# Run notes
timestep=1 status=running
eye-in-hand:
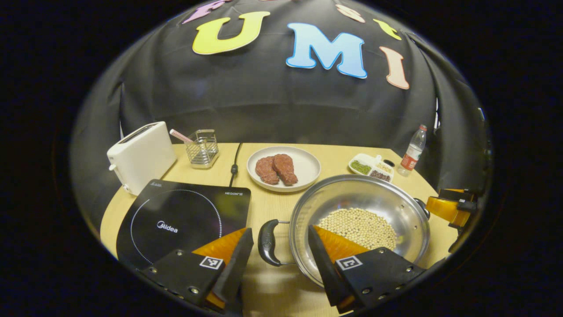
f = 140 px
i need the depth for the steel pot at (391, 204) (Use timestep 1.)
Around 23.7cm.
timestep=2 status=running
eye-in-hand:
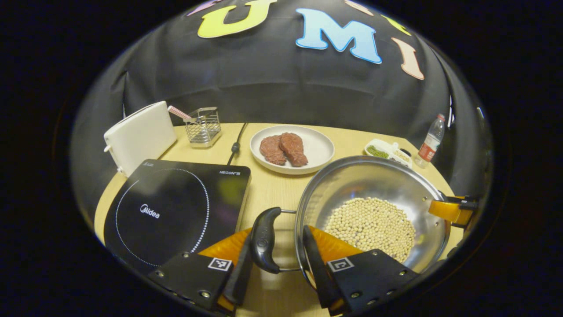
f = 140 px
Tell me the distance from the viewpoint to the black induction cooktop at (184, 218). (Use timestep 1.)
About 19.3cm from the camera.
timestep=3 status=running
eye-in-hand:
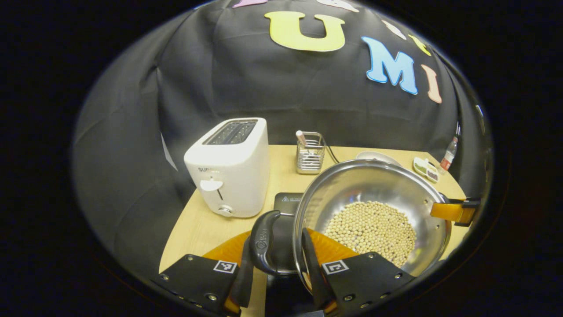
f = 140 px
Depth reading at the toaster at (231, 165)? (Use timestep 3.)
Somewhere near 18.9cm.
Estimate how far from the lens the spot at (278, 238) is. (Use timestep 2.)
18.8cm or so.
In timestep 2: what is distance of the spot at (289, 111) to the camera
The spot at (289, 111) sits about 53.9cm away.
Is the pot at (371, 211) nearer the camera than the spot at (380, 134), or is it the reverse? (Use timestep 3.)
Closer: the pot at (371, 211)
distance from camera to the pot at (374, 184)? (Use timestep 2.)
The depth is 22.6cm.
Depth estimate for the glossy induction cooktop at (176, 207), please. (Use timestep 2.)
15.5cm, roughly.
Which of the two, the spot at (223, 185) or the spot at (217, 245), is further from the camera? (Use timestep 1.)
The spot at (223, 185) is deeper.
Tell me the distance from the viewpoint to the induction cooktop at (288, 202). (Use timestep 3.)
27.4cm or so.
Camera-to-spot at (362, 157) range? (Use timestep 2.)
It's roughly 21.5cm from the lens.
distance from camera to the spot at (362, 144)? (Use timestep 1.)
The camera is 67.0cm from the spot at (362, 144).
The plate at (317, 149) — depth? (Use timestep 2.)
39.1cm or so.
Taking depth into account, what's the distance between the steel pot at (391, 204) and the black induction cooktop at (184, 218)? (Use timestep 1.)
Around 43.5cm.
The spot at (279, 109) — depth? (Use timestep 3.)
About 53.1cm from the camera.
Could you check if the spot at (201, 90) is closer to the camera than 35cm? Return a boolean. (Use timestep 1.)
False
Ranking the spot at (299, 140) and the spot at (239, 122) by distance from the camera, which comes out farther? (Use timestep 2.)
The spot at (239, 122).
